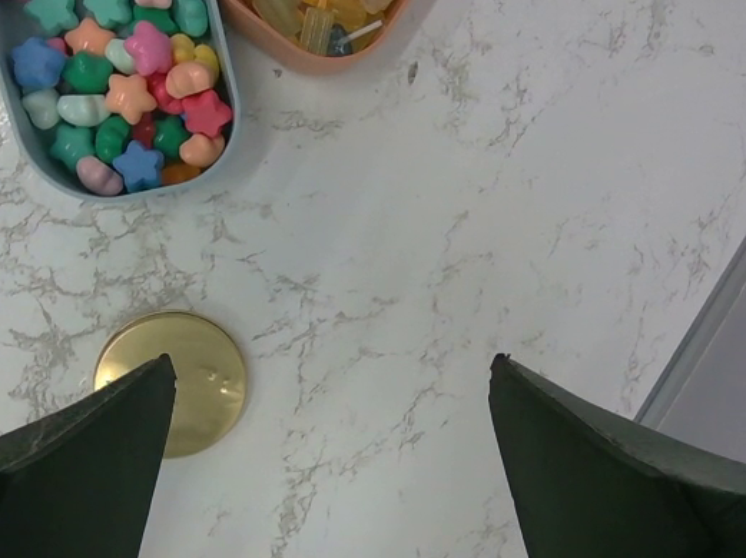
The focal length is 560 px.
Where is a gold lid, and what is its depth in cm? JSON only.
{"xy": [206, 358], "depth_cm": 31.5}
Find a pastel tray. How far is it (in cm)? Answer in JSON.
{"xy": [6, 23], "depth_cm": 26.0}
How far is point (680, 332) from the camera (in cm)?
41.0
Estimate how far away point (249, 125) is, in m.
0.314
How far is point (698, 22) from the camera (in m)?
0.377
